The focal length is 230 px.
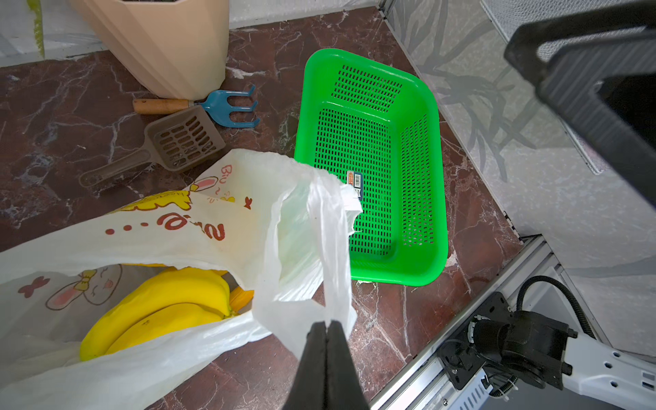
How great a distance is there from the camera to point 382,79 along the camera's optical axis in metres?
0.45

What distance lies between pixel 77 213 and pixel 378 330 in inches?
19.53

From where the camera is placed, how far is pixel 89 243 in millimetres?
184

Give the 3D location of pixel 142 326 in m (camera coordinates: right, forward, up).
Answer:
(-0.155, 0.193, -0.097)

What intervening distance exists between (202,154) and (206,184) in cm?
10.5

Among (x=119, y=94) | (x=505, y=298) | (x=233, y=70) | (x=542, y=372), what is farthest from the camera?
(x=505, y=298)

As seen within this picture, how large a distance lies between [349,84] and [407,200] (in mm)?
248

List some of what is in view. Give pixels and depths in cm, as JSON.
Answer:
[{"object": "green basket", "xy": [413, 178], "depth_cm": 45.3}, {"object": "marble bench", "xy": [390, 319], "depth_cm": 41.5}, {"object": "plastic bag", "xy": [213, 219], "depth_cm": 24.1}, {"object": "banana", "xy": [169, 300], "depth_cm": 21.6}]

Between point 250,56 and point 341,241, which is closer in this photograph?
point 341,241

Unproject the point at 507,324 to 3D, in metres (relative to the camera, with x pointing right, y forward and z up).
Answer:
(0.309, 0.391, -0.192)

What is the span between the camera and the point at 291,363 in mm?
352

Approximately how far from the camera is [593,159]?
14.33 inches

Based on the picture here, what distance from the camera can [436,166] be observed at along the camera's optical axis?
411 millimetres

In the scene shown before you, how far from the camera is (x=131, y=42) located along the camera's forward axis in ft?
0.93

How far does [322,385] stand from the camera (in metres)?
0.07

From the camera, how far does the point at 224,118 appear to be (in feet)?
1.38

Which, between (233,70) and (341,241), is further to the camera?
(233,70)

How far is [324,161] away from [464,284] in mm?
374
